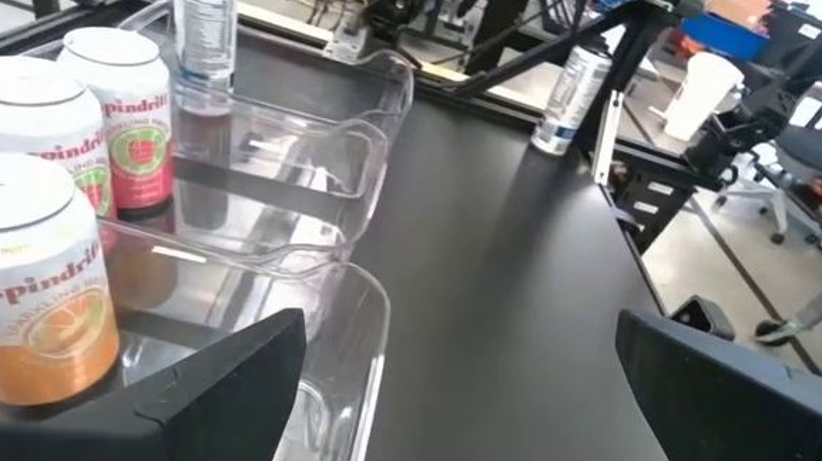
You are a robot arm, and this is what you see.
left shift needed to align gripper with the can located at (37,318)? Yes.
How far ahead, along the approach direction, is the can located at (37,318) from the gripper fingers? Reply in plain English. The can located at (37,318) lies ahead of the gripper tips, along the gripper axis, by 0.085 metres.
